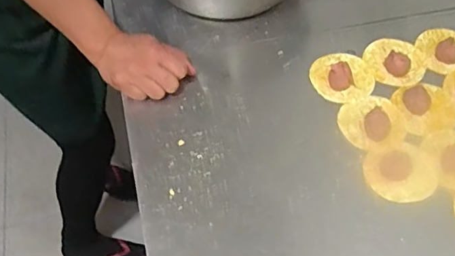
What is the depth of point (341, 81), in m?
0.642
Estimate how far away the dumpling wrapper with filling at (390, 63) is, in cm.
67.6
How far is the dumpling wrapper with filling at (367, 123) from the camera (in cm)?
61.5
